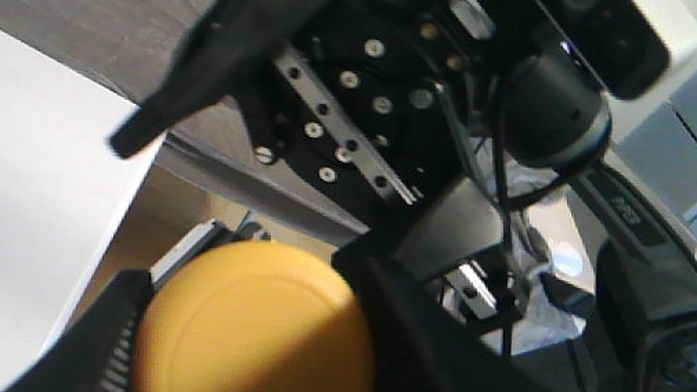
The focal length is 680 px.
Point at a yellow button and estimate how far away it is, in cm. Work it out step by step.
Location: (255, 356)
Opposite edges: (133, 369), (372, 369)
Size in pixels = 372 - 133 = 239 px
True size ~ 3.5 cm
Depth = focal length * true size / size in pixels = 680 * 3.5 / 239 = 10.0 cm
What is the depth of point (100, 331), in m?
0.096
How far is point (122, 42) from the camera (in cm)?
117.7
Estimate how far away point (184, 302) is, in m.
0.101
